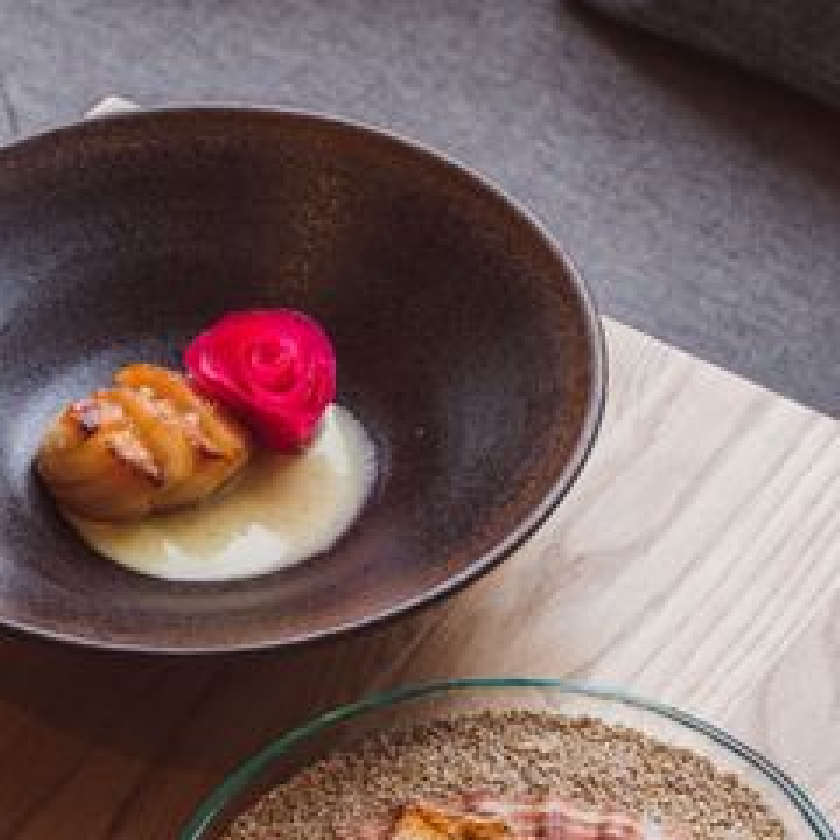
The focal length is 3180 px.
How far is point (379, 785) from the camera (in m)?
0.856
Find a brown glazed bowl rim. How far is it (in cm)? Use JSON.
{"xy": [173, 645], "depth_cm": 85.1}
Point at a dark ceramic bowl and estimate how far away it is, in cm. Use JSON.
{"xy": [155, 278], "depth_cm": 99.9}
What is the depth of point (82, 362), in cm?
98.7
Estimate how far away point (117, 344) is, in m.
0.994
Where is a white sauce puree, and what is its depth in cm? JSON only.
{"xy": [253, 512], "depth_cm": 94.3}
